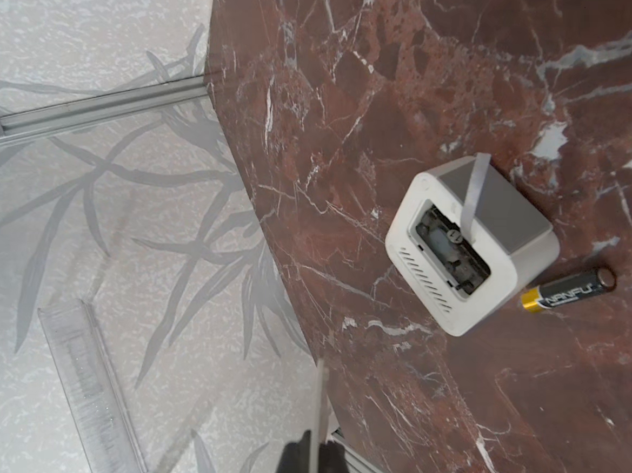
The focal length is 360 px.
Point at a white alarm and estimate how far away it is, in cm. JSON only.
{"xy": [470, 241], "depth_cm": 21.0}
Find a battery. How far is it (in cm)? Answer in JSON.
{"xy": [593, 282], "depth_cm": 18.4}
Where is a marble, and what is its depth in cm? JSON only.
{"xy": [621, 430], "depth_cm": 21.1}
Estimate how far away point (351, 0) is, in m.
0.282
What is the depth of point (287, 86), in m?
0.416
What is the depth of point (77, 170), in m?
0.667
